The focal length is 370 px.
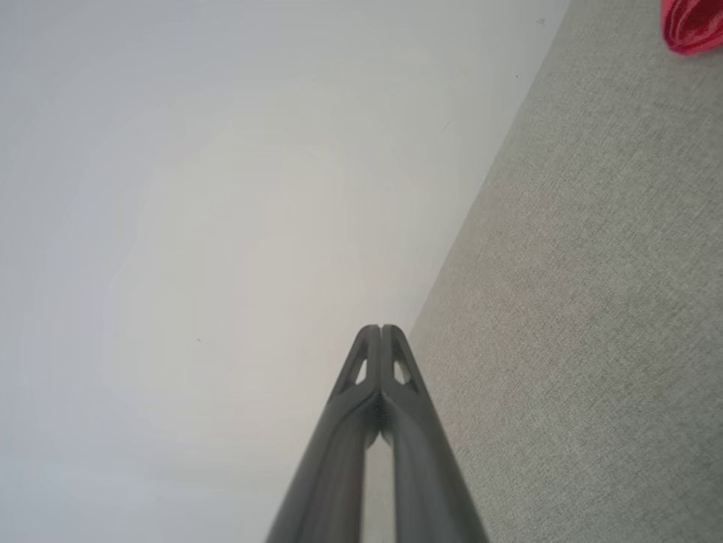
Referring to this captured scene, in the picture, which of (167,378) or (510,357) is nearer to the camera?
(510,357)

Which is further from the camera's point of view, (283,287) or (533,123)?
(283,287)

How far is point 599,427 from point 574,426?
0.014 m

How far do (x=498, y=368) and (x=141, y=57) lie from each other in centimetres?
52.7

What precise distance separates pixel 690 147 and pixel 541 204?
10.1 cm

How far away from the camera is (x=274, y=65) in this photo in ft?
1.538

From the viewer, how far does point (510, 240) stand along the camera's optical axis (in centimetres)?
27.2

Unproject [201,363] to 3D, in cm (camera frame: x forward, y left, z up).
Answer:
(68.2, 29.0, -16.7)

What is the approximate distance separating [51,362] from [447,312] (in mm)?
700

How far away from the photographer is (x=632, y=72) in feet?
0.637

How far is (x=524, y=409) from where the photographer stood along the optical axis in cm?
20.9

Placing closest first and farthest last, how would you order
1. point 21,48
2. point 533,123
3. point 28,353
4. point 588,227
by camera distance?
1. point 588,227
2. point 533,123
3. point 21,48
4. point 28,353

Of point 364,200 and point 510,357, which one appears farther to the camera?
point 364,200

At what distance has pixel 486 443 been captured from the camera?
9.37 inches

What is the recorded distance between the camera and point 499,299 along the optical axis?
264 millimetres

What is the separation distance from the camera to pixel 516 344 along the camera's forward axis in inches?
9.13

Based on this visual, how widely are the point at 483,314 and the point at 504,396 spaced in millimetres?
70

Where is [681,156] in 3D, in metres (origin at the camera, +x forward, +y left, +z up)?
(0.152, -0.139, 0.050)

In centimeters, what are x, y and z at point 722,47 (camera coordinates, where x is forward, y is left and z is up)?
(14.3, -15.3, 9.5)

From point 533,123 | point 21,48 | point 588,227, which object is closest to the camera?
point 588,227

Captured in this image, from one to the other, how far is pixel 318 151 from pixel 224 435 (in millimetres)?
583

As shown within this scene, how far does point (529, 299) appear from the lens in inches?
9.04

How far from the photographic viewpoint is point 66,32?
0.429 meters
